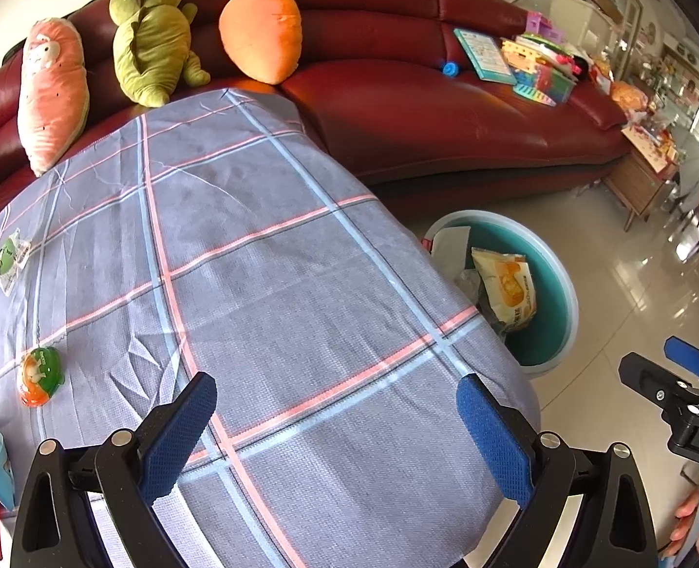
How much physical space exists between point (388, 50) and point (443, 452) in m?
1.179

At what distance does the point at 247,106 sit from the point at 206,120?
70mm

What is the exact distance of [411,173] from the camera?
61.4 centimetres

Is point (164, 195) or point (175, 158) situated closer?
point (164, 195)

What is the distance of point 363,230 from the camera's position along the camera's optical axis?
0.265 m

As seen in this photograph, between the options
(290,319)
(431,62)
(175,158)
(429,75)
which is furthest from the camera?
(431,62)

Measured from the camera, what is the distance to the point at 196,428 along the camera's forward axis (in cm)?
8.3

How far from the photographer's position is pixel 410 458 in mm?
165

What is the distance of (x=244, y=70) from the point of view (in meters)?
0.657

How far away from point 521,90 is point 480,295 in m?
1.063

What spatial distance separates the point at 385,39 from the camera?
0.813 meters

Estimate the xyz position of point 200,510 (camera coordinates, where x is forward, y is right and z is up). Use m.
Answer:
(0.131, -0.092, -0.142)

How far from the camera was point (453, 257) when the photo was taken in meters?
0.398

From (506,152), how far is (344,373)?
2.491 feet

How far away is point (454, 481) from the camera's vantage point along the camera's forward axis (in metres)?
0.157

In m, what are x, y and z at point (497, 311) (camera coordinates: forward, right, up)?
(0.334, 0.180, -0.032)

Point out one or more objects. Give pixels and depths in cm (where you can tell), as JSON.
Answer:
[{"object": "orange-green wrapper", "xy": [41, 375]}, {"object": "small green-white packet", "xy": [9, 260]}, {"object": "checked tablecloth", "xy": [270, 279], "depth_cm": 22.8}]

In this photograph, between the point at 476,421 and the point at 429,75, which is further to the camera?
the point at 429,75
